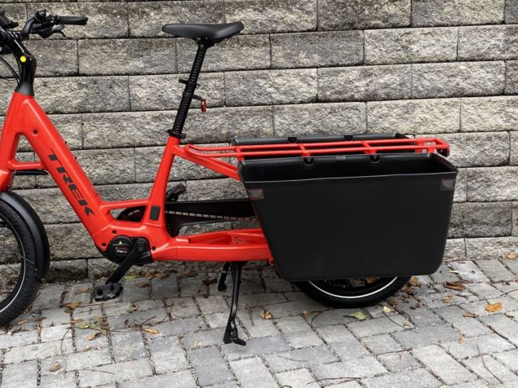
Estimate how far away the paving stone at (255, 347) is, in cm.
350.4
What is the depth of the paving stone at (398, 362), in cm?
332.2
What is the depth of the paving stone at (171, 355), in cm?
345.9
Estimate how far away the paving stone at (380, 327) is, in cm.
372.5
